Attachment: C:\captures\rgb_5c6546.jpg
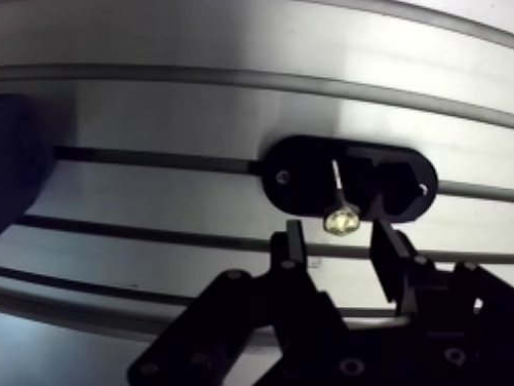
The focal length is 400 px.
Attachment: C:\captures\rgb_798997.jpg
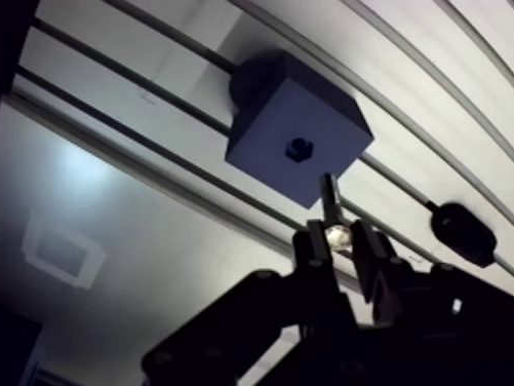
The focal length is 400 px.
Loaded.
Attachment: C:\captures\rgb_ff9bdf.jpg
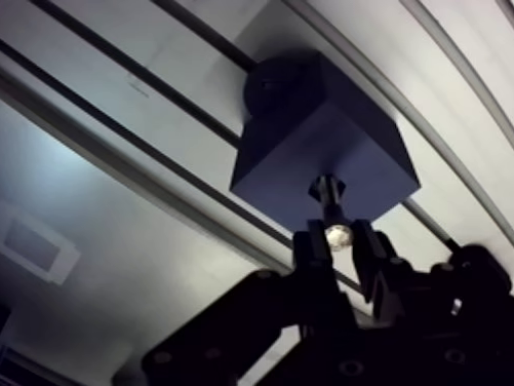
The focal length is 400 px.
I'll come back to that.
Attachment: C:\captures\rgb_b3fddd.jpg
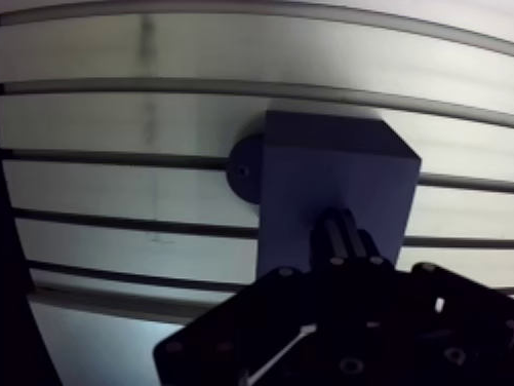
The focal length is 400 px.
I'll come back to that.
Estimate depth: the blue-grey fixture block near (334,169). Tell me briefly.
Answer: Roughly 7.0 inches from the viewpoint.
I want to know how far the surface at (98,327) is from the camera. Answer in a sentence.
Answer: It's about 12.0 inches away.
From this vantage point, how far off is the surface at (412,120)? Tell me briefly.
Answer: Close to 9.3 inches.
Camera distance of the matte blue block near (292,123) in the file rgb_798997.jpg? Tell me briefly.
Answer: Somewhere near 10.0 inches.
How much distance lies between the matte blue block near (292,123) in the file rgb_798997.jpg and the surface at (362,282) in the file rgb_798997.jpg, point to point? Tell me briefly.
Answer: About 5.2 inches apart.
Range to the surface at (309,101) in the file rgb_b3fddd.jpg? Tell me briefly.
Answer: 9.2 inches or so.
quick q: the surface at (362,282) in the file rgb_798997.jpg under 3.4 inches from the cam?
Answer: No
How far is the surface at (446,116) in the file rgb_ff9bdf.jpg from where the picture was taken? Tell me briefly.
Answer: Roughly 9.7 inches from the viewpoint.
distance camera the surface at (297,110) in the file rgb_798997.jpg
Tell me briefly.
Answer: Estimated at 9.8 inches.
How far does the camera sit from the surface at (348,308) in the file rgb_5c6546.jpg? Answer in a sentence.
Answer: The camera is 10.5 inches from the surface at (348,308) in the file rgb_5c6546.jpg.
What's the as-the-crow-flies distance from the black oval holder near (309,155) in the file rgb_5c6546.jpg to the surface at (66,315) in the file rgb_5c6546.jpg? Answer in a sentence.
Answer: I get 8.5 inches.
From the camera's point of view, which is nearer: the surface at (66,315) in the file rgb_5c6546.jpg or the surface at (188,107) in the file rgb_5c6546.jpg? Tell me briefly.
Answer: Closer: the surface at (188,107) in the file rgb_5c6546.jpg
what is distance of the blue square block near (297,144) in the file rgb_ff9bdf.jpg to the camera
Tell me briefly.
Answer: Maybe 7.5 inches.
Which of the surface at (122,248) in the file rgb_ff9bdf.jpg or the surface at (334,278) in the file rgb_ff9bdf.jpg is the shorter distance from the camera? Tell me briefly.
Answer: The surface at (334,278) in the file rgb_ff9bdf.jpg, I think.
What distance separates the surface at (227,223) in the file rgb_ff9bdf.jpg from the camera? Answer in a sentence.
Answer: The camera is 12.9 inches from the surface at (227,223) in the file rgb_ff9bdf.jpg.
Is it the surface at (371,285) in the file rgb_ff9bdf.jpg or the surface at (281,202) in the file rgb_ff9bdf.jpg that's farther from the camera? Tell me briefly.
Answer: Probably the surface at (281,202) in the file rgb_ff9bdf.jpg.
